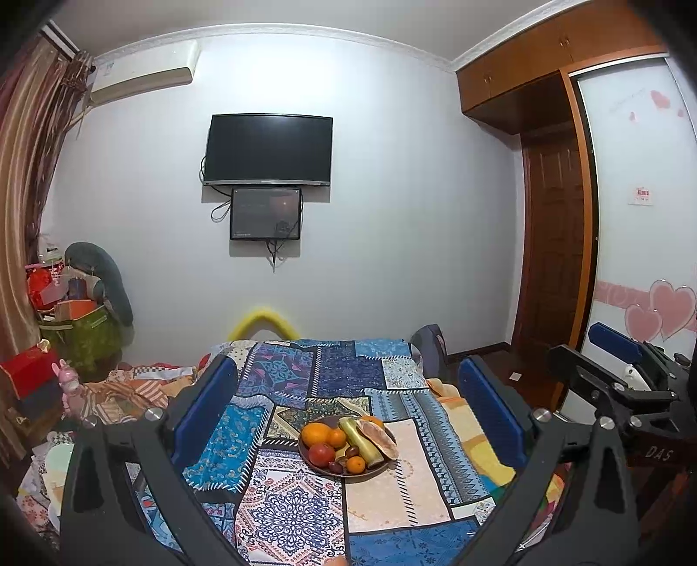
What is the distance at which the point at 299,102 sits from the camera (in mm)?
1370

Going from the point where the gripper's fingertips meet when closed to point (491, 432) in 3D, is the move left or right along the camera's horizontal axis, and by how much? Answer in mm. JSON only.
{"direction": "right", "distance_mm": 58}

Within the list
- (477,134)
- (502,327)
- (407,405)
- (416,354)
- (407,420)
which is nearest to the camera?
(407,420)

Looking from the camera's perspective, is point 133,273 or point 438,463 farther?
point 133,273

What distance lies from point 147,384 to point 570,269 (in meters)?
2.57

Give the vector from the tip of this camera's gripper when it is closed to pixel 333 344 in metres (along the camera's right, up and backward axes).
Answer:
(-0.054, -0.184, -0.775)

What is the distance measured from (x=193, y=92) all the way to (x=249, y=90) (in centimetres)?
38.4

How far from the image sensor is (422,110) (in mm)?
1604

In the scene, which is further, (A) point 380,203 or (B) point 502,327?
(B) point 502,327

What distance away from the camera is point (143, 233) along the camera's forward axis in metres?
1.23

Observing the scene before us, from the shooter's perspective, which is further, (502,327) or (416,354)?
(502,327)

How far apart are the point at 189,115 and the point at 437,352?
85.42 inches

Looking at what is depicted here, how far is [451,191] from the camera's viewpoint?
5.788 feet

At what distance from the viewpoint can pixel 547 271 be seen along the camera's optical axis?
1.72m

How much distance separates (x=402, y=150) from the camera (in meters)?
1.61

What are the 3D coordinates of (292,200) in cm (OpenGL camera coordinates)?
(-31.0, 43.7, -139.8)

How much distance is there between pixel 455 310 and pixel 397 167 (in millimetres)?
1134

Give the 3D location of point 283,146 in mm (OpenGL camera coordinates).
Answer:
(-367, 752, -1342)

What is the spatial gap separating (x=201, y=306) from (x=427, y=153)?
5.855 ft

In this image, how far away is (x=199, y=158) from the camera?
126.7 cm

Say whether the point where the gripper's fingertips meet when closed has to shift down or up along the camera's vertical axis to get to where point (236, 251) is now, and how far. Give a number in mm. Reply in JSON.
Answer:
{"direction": "up", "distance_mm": 199}

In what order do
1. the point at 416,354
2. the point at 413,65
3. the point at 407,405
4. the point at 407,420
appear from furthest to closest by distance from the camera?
the point at 413,65 → the point at 416,354 → the point at 407,405 → the point at 407,420

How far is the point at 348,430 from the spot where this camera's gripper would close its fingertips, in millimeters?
395

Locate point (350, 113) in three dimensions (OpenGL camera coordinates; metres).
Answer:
(0.011, 1.066, -1.474)

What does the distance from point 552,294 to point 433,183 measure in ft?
4.24

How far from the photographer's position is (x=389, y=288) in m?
1.74

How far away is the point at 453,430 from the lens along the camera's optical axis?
504 millimetres
